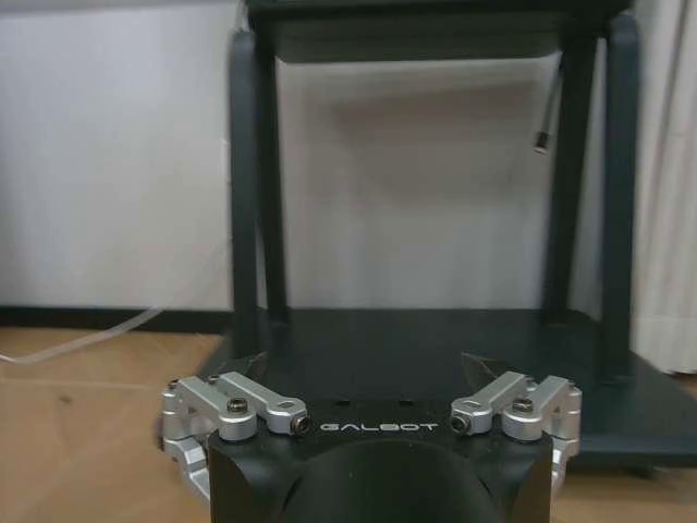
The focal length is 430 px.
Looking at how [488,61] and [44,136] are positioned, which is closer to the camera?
[488,61]

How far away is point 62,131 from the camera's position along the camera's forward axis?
920 millimetres

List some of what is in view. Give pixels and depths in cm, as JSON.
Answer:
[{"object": "black stand", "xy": [436, 361], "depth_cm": 67.7}]

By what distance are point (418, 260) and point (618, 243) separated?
39.3 cm

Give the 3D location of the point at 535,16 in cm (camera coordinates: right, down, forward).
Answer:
(24.7, -32.2, 54.2)

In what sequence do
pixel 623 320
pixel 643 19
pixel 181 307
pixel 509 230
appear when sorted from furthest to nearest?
pixel 181 307
pixel 509 230
pixel 643 19
pixel 623 320

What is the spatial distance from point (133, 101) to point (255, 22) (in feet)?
1.496

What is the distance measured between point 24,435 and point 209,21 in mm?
789

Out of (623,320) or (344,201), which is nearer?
(623,320)

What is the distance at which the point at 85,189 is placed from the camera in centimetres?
95.0

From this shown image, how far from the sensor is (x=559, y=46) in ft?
2.215

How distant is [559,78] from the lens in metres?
0.712

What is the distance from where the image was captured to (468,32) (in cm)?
60.4

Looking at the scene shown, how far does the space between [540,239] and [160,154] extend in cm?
81.6

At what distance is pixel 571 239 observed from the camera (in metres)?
0.743

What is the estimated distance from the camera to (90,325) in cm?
101.8

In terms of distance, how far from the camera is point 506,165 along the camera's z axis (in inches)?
32.93

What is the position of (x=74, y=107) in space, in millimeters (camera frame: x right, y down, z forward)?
(-574, -341, 903)
